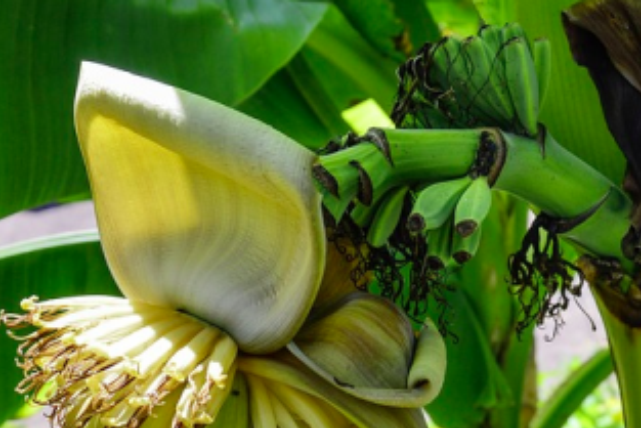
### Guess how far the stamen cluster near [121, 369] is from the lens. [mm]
898 mm

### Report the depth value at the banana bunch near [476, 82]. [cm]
98.5 cm

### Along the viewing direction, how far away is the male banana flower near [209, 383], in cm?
88.9 cm

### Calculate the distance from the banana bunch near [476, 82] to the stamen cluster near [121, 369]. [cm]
24.4 cm

